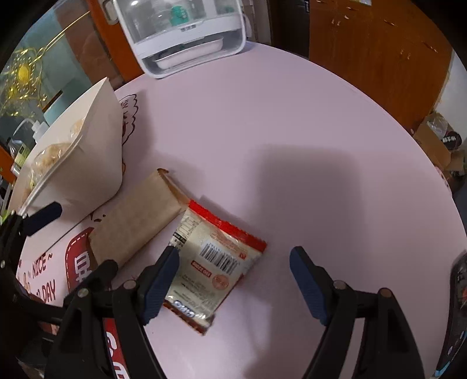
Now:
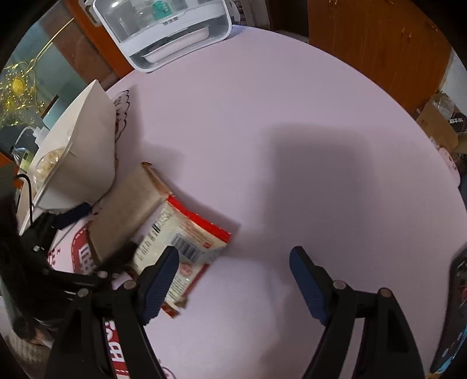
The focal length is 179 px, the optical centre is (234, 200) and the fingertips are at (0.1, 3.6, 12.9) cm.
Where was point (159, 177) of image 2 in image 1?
[177, 186]
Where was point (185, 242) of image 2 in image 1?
[219, 253]
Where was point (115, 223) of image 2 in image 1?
[124, 231]
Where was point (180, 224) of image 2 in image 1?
[210, 233]
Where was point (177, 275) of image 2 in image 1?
[209, 288]
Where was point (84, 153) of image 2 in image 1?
[91, 150]
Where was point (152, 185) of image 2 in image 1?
[170, 193]
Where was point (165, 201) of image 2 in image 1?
[187, 209]
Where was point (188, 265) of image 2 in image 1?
[225, 278]
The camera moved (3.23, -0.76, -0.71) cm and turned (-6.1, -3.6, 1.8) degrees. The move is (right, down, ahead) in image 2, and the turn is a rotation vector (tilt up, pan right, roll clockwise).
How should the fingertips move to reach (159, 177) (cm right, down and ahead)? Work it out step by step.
In image 1: (177, 186)
Lens distortion: too large to triangulate
Depth ≈ 16.3 cm
Right of the camera ≈ -7.3 cm
Down from the camera ≈ -2.2 cm
Offset = (right, down, depth) - fingertips = (-7.3, -2.2, 16.3) - (0.1, 3.6, 12.9) = (-7.4, -5.8, 3.4) cm
If I closed now, would that point be between the fingertips? no
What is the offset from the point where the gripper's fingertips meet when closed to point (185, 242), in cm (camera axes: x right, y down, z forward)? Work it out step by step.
In image 1: (219, 253)
Lens distortion: small
Without the rotation = (219, 253) rotated by (6.1, 3.6, -1.8) degrees = (232, 233)
Shift in x = 232 - 185 = 47 px
Pixels from centre = 232 - 234 = -2 px
Depth = (focal length * move right - pixels from centre * move ahead) / shift = (179 * 3.23 - (-2) * (-0.71)) / 47 = (578.17 - 1.42) / 47 = 576.75 / 47 = 12.3 cm
Right of the camera ≈ -3.5 cm
Down from the camera ≈ 3.0 cm
Offset = (right, down, depth) - fingertips = (-3.5, 3.0, 12.3) - (0.1, 3.6, 12.9) = (-3.6, -0.6, -0.6) cm
If I closed now, would that point be between the fingertips? maybe
